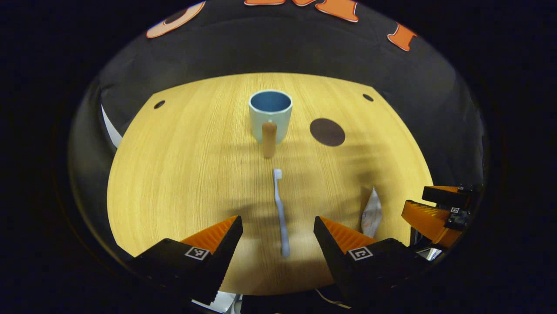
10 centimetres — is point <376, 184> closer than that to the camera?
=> nope
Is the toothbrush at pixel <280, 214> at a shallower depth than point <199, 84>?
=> yep
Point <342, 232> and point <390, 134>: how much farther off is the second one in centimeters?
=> Around 22.5 centimetres deeper.
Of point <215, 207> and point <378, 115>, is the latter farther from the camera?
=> yep
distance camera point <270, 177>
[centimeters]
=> I'd estimate 23.5 centimetres.
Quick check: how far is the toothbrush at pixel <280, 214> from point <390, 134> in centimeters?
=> Best guess: 41.3 centimetres.
